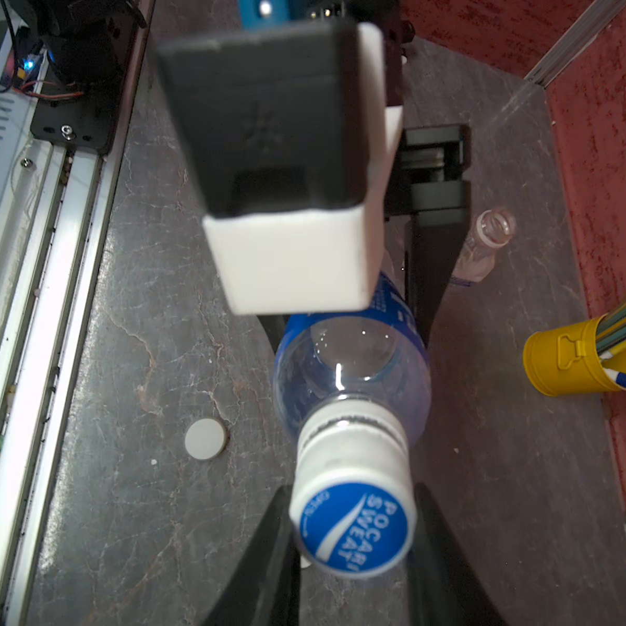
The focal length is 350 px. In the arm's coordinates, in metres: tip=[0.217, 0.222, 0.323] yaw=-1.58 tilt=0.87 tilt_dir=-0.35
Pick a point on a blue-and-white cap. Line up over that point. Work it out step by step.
Blue-and-white cap: at (352, 509)
Where the gripper would land: (353, 507)
Gap right in the image ≈ -0.009 m
Gap up in the image ≈ 0.004 m
Image right, in the arm's axes = (cos(yaw), sin(yaw)) = (cos(-1.58), sin(-1.58)) = (-0.009, -1.000)
Image up, in the arm's axes = (-sin(yaw), cos(yaw)) = (1.000, -0.009)
Move = gap right × image right + gap up × image up = -0.009 × (-0.009, -1.000) + 0.004 × (1.000, -0.009) = (0.004, 0.009) m
Goal = tip + move = (0.217, 0.222) + (0.004, 0.009) = (0.221, 0.231) m
Length of the move = √(0.004² + 0.009²) = 0.010 m
Already lined up (within 0.02 m)? 0.010 < 0.02, so yes
